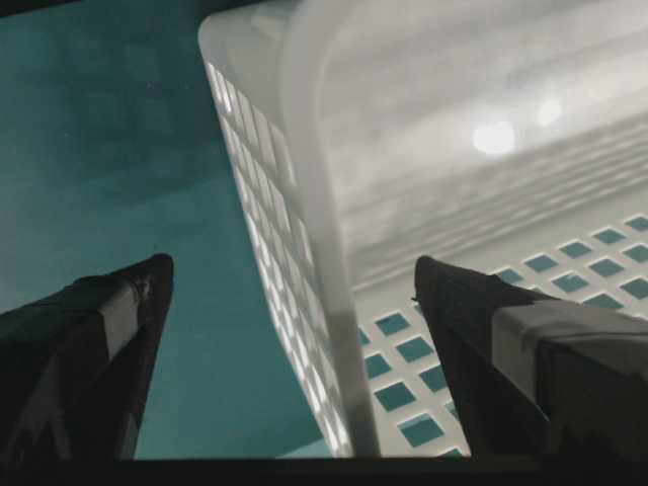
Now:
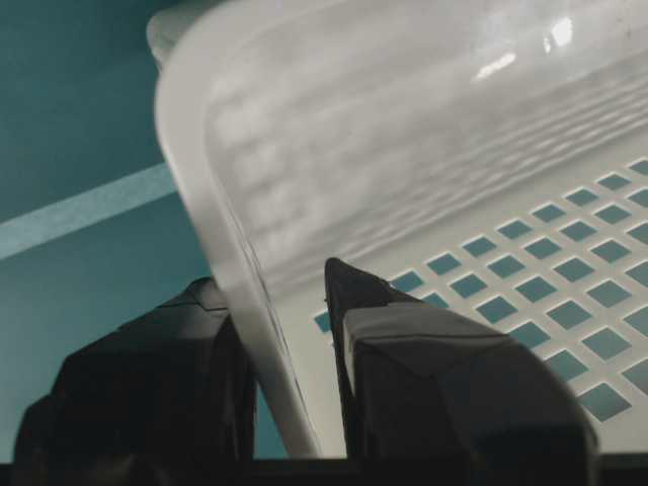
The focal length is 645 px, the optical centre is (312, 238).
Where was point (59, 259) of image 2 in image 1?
out of view
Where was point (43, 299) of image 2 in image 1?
out of view
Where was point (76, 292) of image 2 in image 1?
out of view
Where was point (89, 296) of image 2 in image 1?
out of view
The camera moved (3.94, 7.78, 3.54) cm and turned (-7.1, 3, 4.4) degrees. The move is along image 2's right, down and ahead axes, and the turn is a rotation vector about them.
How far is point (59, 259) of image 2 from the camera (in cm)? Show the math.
Match in image 1: out of view, so can't triangulate
Estimated depth ≈ 22.1 cm
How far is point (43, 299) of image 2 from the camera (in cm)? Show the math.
Match in image 1: out of view, so can't triangulate
Estimated depth ≈ 22.5 cm
